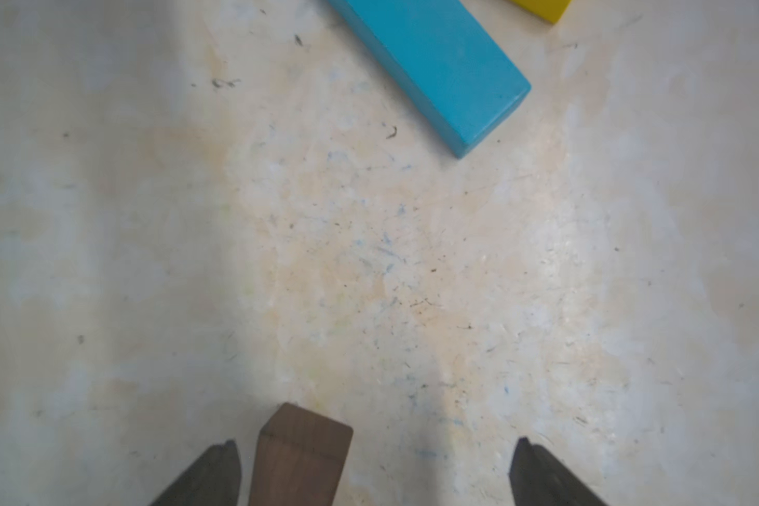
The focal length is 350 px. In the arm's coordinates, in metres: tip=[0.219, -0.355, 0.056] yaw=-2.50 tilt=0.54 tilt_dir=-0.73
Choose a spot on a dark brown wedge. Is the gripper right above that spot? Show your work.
Dark brown wedge: at (297, 484)
Spot straight below the gripper: (376, 410)
Offset right in the image ≈ -0.022 m
Offset up in the image ≈ -0.014 m
Image right, in the arm's axes = (cos(yaw), sin(yaw)) = (cos(-2.50), sin(-2.50)) = (-0.801, -0.598)
Image up, in the arm's axes = (-sin(yaw), cos(yaw)) = (0.598, -0.801)
Move = offset right × image right + offset up × image up = -0.022 × (-0.801, -0.598) + (-0.014) × (0.598, -0.801) = (0.009, 0.024) m
Goal = tip + move = (0.219, -0.355) + (0.009, 0.024) = (0.228, -0.331) m
Length of the move = √(0.009² + 0.024²) = 0.026 m
Lined up (within 0.02 m)? 0.026 ≥ 0.02, so no
